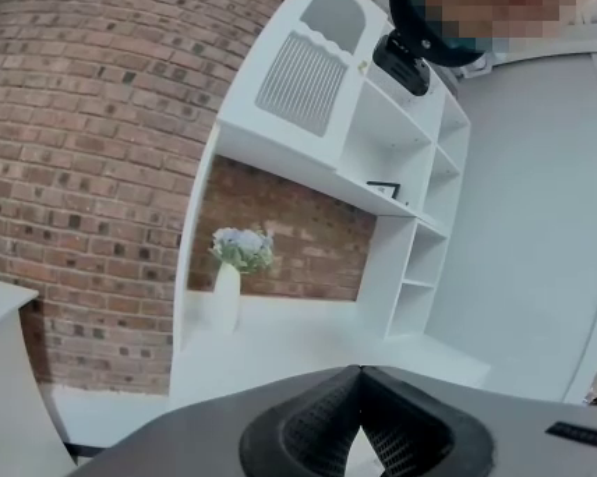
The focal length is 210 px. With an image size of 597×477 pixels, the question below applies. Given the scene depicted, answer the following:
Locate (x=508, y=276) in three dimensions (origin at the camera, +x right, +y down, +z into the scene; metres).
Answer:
(1.029, 0.174, 0.699)

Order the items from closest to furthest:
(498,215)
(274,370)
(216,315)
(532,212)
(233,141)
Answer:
(274,370), (233,141), (216,315), (532,212), (498,215)

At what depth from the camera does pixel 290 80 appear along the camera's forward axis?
0.447m

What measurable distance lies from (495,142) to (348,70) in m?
1.114

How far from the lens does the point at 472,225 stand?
937 millimetres

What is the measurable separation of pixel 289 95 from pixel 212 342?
625mm

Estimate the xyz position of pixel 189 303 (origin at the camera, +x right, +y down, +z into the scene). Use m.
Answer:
(-0.344, 0.189, 0.626)

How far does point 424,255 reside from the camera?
2.889 feet

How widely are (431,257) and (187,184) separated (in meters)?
1.022

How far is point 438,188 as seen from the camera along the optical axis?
87.8cm

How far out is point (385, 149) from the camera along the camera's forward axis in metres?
0.861

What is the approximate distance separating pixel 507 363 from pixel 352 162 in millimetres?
1235

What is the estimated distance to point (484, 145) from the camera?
933 millimetres

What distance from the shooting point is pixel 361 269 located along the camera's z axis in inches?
38.97

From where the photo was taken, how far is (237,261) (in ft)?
1.821

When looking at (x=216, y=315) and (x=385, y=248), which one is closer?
(x=216, y=315)

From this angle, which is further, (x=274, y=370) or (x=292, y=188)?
(x=292, y=188)

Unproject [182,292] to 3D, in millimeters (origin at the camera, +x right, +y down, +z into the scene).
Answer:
(-252, 108, 436)

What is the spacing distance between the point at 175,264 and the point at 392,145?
95.6 cm

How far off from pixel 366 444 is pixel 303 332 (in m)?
0.433

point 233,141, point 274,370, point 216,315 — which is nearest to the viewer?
point 274,370

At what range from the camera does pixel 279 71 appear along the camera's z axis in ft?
1.422

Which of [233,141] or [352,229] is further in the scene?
[352,229]
